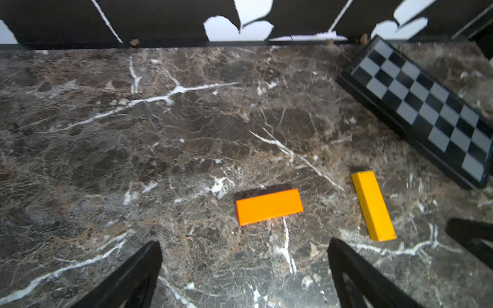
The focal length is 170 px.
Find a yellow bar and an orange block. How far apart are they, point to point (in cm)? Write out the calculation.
Yellow bar: pixel (377, 218), depth ~ 24.5 cm
Orange block: pixel (267, 207), depth ~ 22.9 cm
Offset in the image plane ~ 16.0 cm
Depth offset = 24.5 - 22.9 = 1.6 cm
Total distance = sqrt(offset in the image plane**2 + depth offset**2) = sqrt(16.0**2 + 1.6**2) = 16.1 cm
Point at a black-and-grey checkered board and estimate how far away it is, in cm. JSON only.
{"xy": [445, 122], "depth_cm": 30.5}
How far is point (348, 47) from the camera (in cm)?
37.9
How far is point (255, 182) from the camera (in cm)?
25.2
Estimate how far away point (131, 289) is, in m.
0.071
